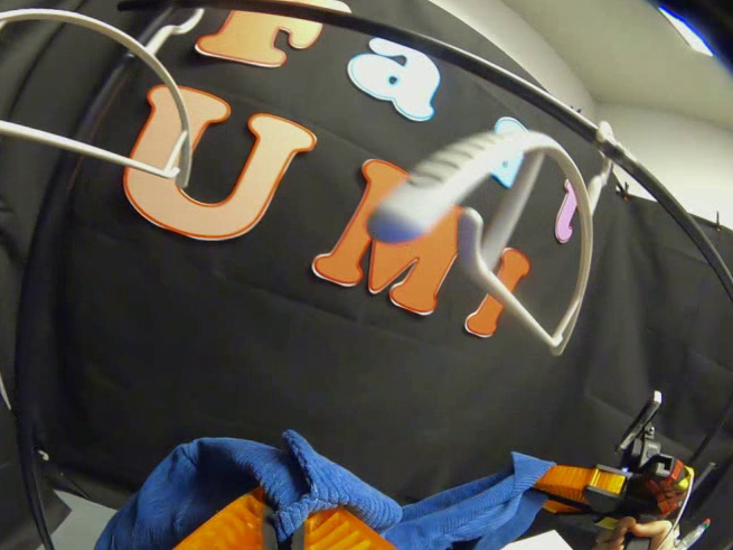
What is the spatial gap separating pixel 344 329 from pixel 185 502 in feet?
2.162

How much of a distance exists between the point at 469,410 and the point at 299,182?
85.2 centimetres

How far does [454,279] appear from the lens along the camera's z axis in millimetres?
843

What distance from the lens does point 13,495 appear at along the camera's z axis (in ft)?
1.296

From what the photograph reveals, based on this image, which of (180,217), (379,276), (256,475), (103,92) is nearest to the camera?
(256,475)

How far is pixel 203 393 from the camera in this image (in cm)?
70.1

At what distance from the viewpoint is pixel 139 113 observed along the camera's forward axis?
500 millimetres

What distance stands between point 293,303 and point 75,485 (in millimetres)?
978

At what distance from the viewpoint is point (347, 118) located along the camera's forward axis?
26.00 inches

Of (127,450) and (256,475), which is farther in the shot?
(127,450)

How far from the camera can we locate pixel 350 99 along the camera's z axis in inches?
25.72

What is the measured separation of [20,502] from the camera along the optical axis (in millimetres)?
409

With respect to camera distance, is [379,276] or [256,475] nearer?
[256,475]

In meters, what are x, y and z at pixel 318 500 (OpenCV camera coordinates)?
(-0.013, 0.090, 0.103)

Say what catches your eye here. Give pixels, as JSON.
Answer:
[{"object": "hangers", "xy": [503, 233]}]

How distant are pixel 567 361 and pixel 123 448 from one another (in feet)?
4.648

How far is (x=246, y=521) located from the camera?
0.087 m

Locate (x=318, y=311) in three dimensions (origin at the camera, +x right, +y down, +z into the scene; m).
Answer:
(-0.100, 0.087, 0.738)
